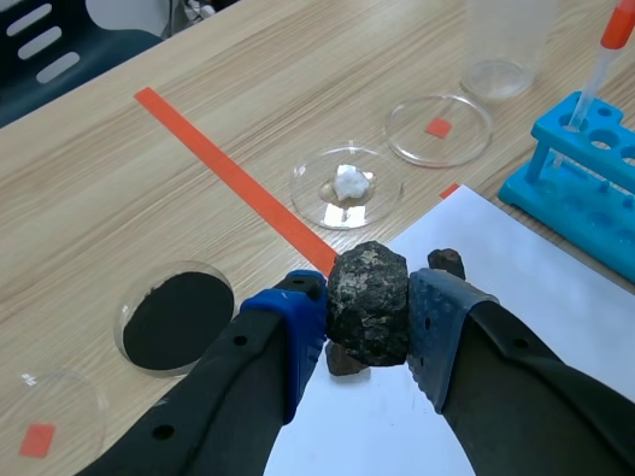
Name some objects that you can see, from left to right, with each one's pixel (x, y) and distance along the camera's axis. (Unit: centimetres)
- red tape strip: [37, 440]; 30.1 cm
- clear petri dish: [166, 321]; 33.6 cm
- red tape strip: [304, 240]; 36.4 cm
- white cotton ball: [348, 182]; 37.4 cm
- clear petri dish: [351, 186]; 37.3 cm
- clear petri dish: [444, 130]; 41.3 cm
- clear plastic cup: [505, 39]; 39.1 cm

